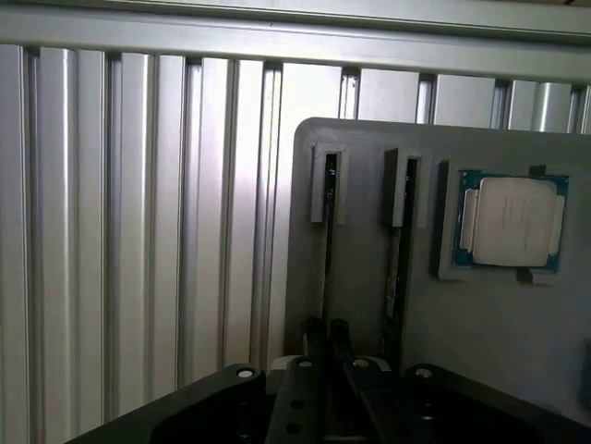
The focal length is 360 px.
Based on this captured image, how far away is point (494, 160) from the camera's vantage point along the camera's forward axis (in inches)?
7.04

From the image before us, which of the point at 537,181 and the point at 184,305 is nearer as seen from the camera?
the point at 537,181

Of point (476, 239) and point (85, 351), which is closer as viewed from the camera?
point (476, 239)

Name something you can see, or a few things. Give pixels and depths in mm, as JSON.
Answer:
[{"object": "grey slotted holder", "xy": [365, 277], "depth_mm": 183}, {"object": "long thin ram stick", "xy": [328, 250], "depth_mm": 174}]

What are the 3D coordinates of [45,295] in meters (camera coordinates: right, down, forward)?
(-0.132, 0.037, 0.191)

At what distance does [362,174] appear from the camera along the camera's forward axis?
17.8 cm

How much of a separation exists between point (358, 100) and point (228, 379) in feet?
0.48

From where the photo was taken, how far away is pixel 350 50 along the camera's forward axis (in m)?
0.18

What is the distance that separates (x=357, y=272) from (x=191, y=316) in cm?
9.2

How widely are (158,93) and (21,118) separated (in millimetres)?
70

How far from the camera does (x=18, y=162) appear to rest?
18.4cm

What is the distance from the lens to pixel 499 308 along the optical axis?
0.19 m

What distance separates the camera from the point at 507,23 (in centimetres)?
18.1

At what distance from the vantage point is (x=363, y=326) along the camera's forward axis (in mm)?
185

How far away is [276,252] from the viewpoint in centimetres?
19.2

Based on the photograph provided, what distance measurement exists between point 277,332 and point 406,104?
5.37 inches

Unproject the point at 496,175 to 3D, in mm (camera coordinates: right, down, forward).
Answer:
(95, -24, 169)
